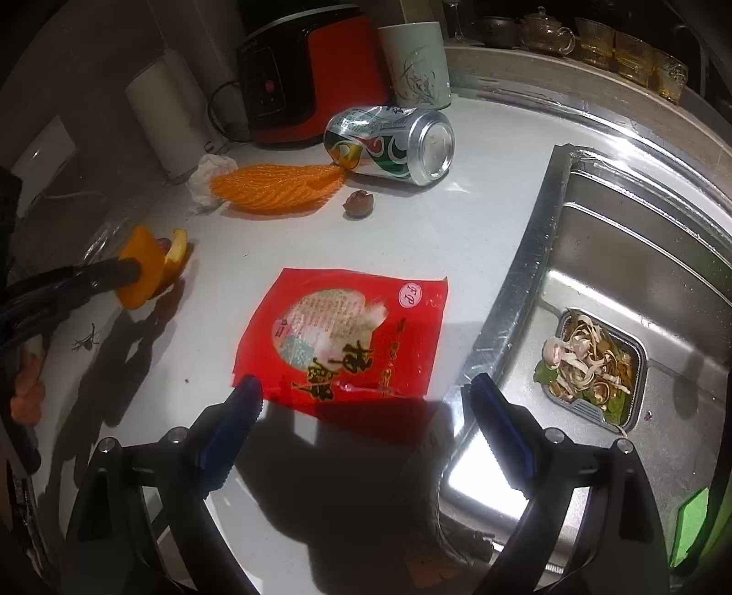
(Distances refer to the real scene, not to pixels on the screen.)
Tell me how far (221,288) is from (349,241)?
0.358ft

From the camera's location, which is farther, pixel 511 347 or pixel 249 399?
pixel 511 347

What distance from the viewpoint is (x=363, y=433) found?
122 millimetres

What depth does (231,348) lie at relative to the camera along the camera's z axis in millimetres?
168

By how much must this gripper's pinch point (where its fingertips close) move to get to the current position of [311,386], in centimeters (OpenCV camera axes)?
(-2.7, 0.6, 0.4)

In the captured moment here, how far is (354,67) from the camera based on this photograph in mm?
278

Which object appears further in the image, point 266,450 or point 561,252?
point 561,252

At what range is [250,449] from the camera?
0.128 metres

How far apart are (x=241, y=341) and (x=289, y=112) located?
0.290 metres

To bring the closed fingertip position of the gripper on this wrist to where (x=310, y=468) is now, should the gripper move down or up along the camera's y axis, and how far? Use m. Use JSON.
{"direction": "down", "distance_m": 0.044}

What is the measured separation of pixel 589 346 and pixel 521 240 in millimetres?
239

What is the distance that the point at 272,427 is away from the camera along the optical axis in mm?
133

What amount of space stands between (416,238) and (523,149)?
6.96 inches

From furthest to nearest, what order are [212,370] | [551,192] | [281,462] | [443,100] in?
1. [443,100]
2. [551,192]
3. [212,370]
4. [281,462]

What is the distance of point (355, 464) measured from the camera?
11.5 cm

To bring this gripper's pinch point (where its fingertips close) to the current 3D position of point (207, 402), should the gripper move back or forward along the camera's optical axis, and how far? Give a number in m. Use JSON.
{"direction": "forward", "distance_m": 0.020}

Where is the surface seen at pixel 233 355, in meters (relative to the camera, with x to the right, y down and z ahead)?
(-0.085, 0.035, 0.165)

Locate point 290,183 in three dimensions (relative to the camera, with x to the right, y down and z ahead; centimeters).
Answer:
(-6.3, -9.9, 21.8)

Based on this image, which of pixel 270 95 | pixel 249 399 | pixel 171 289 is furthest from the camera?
pixel 270 95

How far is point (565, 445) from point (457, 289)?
106 mm

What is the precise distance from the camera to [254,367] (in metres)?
0.150

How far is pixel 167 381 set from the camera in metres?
0.166

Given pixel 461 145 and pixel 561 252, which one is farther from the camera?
pixel 561 252

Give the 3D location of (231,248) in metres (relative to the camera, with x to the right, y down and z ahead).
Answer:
(-0.122, -0.048, 0.233)

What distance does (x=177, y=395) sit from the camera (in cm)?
15.7

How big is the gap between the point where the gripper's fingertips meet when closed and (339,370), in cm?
1.4

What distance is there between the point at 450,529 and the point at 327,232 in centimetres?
20.6
